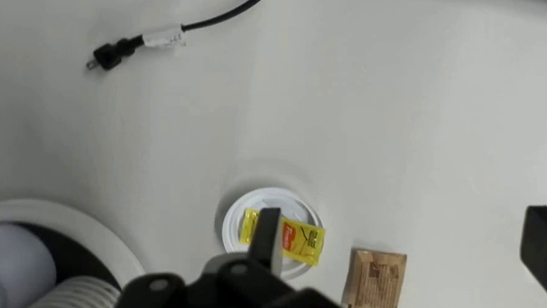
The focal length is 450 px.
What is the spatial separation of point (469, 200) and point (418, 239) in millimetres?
57

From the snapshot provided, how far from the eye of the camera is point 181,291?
106 millimetres

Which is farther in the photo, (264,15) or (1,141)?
(1,141)

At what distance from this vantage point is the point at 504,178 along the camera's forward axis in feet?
1.202

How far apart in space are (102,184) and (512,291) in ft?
1.272

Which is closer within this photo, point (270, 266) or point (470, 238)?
point (270, 266)

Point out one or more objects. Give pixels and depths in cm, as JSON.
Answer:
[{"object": "brown packet", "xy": [379, 281], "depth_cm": 40.4}, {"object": "white tag", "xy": [162, 36], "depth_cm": 39.0}, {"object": "round tray", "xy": [94, 237], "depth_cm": 43.7}, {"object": "plug", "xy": [111, 54], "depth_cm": 39.6}, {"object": "bench", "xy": [428, 122], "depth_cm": 36.7}, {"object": "small white dish", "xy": [277, 197], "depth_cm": 39.8}]

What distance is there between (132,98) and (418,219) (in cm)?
27.3

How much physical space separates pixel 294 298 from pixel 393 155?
30.3 cm

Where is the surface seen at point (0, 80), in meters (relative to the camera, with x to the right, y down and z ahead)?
(-0.238, -0.065, 0.426)

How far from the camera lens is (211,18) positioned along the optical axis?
37.8cm

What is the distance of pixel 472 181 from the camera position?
37.1 cm

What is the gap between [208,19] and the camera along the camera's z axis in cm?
37.7

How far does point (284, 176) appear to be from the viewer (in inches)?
15.70

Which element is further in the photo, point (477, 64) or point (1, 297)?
point (1, 297)

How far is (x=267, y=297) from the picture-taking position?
0.324 feet

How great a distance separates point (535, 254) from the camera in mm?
141

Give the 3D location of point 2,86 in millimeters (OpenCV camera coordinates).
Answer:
(-237, -59, 427)
